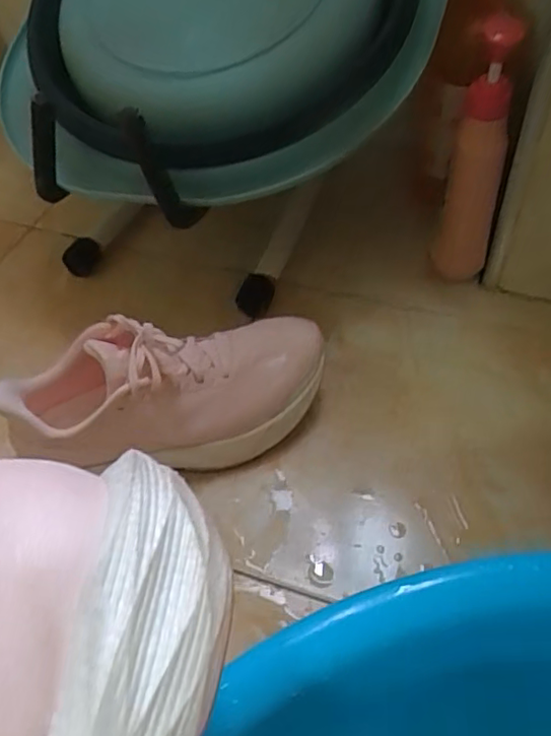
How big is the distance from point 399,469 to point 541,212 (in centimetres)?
25.6

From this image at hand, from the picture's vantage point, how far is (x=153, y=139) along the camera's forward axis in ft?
1.60

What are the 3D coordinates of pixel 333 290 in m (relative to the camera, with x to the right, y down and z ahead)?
(0.058, -0.078, 0.634)

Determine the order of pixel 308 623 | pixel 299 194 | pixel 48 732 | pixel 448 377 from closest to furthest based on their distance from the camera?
pixel 48 732 → pixel 308 623 → pixel 448 377 → pixel 299 194

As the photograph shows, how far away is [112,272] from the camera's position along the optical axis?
669mm

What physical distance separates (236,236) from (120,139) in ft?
0.76

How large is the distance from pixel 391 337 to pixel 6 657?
0.48 metres

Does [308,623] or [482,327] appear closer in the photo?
[308,623]

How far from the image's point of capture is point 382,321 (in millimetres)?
605

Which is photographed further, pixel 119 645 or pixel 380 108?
pixel 380 108

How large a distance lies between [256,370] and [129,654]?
1.151 feet

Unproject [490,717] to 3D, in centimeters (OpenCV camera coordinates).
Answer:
(8.5, 13.9, 24.7)

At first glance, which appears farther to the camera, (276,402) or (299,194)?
(299,194)

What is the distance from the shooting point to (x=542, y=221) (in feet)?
1.79

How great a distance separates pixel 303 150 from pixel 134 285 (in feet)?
0.85

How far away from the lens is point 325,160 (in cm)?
49.7

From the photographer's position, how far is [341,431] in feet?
1.72

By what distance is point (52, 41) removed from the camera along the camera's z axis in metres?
0.55

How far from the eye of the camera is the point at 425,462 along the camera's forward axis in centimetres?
49.8

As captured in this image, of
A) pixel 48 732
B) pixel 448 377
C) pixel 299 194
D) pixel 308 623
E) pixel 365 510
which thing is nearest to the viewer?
pixel 48 732

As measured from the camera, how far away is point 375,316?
0.61 meters

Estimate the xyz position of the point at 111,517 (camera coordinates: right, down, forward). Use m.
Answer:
(-0.046, 0.041, 0.174)

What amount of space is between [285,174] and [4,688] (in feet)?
1.41
